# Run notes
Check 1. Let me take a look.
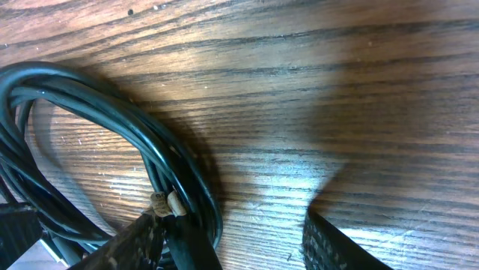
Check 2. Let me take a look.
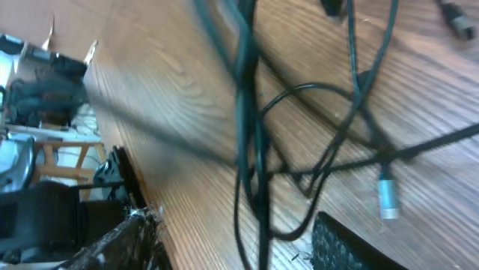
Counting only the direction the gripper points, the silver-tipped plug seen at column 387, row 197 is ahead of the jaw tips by 0.074 m.
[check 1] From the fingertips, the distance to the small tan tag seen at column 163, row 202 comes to 0.032 m.
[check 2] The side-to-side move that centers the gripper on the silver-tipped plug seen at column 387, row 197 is 0.112 m to the right.
